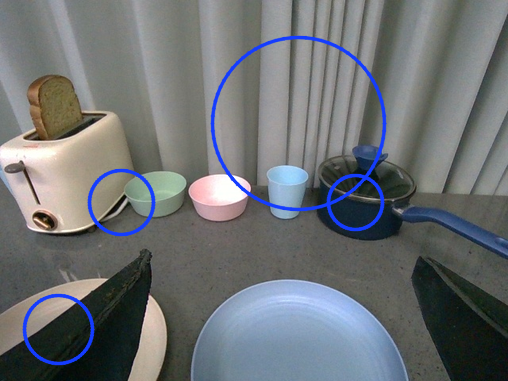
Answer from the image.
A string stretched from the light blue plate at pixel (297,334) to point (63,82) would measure 56.5 centimeters.
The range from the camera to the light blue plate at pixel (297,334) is 37.8 centimeters.
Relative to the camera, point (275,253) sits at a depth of 51.0 centimeters.
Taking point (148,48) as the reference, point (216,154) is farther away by 10.1 centimeters.
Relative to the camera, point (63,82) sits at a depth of 55.6 centimeters.
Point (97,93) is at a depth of 62.4 centimeters.
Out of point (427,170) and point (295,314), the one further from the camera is point (427,170).
